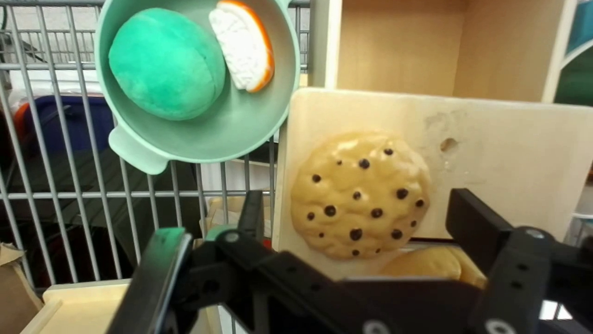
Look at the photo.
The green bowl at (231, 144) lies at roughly 23.1 cm from the camera.
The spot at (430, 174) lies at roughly 16.2 cm from the camera.
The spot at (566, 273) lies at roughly 11.2 cm from the camera.
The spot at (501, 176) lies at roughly 16.4 cm from the camera.
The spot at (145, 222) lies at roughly 30.3 cm from the camera.
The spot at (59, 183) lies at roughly 30.6 cm from the camera.
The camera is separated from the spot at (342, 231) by 16.1 cm.
